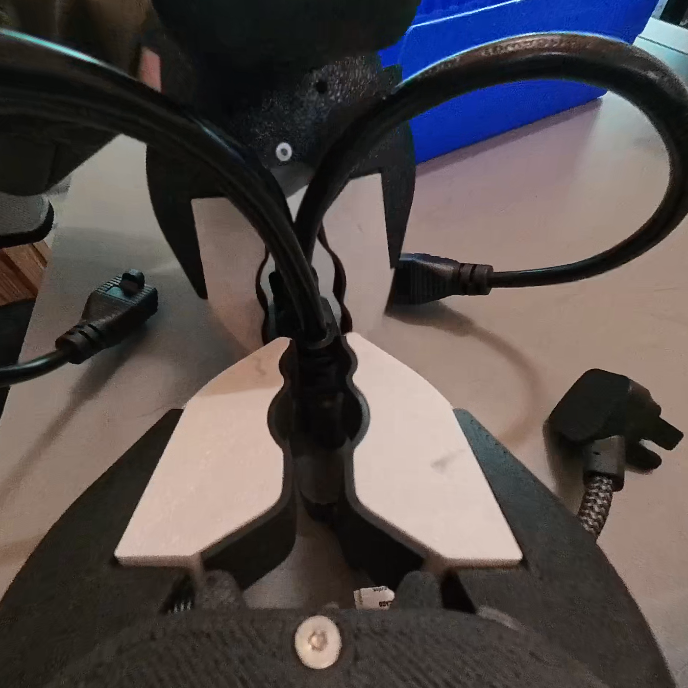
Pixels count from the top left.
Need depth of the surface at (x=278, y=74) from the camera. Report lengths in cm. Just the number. 13.2
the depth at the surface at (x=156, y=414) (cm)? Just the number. 20.7
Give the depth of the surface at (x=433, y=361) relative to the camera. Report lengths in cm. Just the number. 22.8
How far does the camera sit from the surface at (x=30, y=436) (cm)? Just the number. 19.8
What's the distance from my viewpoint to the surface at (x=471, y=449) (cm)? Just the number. 8.5
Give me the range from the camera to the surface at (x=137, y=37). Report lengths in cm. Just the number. 16.9
